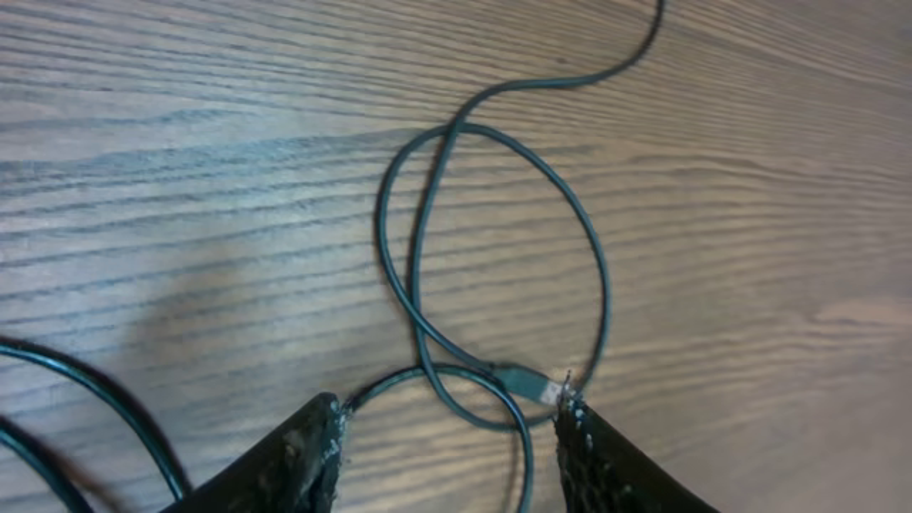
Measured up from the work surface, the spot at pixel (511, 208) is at 0 mm.
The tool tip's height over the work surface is 111 mm.
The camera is 196 mm above the work surface.
